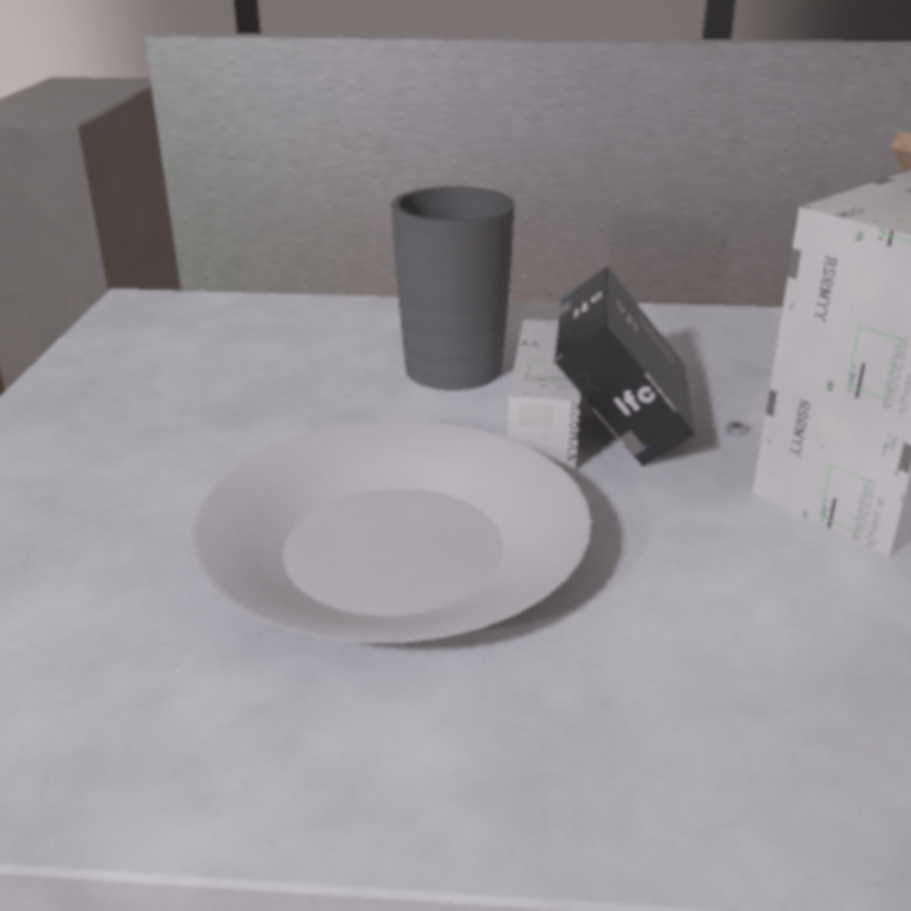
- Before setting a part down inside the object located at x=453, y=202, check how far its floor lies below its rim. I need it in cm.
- 10 centimetres
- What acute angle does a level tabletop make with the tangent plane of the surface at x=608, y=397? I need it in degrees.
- 90 degrees
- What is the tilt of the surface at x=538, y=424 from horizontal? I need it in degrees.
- 90 degrees
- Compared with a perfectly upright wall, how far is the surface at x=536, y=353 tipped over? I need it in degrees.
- 90 degrees
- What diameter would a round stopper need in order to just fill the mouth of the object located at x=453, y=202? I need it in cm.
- 7 centimetres
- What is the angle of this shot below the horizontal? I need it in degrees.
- 30 degrees
